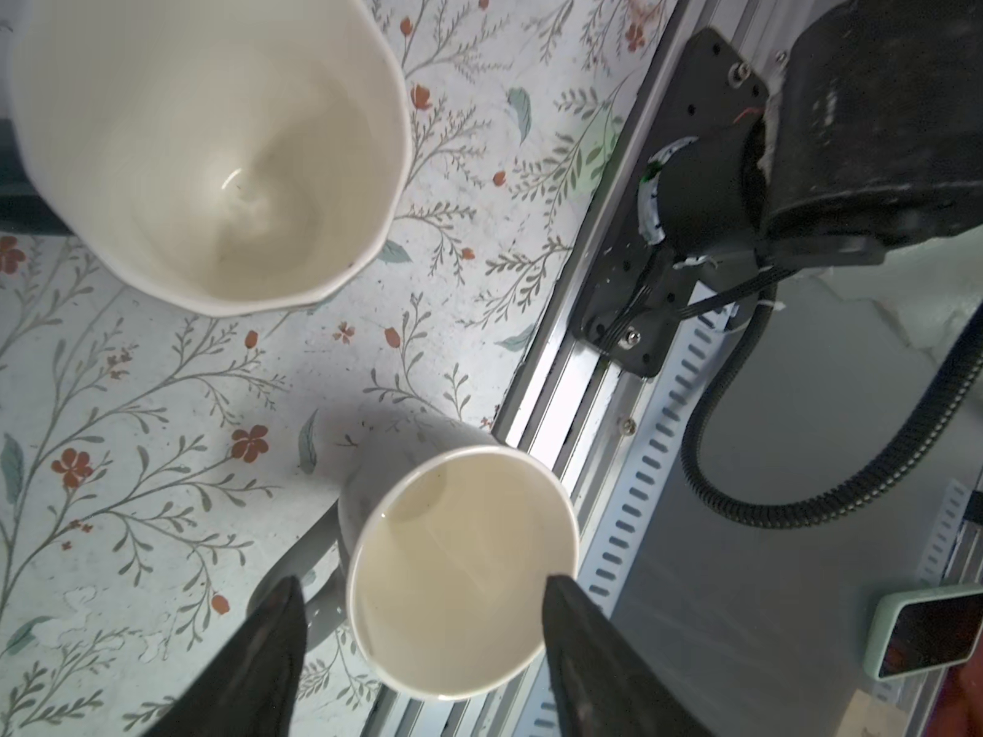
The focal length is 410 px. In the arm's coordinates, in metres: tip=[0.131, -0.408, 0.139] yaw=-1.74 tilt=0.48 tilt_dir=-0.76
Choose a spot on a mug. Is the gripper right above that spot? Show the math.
Mug: pixel (459, 584)
Spot straight below the gripper: (355, 447)
Offset right in the image ≈ 0.036 m
Offset up in the image ≈ -0.044 m
Image right, in the arm's axes = (cos(yaw), sin(yaw)) = (cos(-1.74), sin(-1.74)) = (-0.168, -0.986)
Image up, in the arm's axes = (-sin(yaw), cos(yaw)) = (0.986, -0.168)
Move = offset right · image right + offset up · image up = 0.036 · (-0.168, -0.986) + (-0.044) · (0.986, -0.168) = (-0.049, -0.028) m
New position = tip + move = (0.131, -0.408) + (-0.049, -0.028) = (0.082, -0.436) m
Length of the move = √((-0.049)² + (-0.028)²) = 0.056 m
Lined up (within 0.02 m)? 0.056 ≥ 0.02, so no
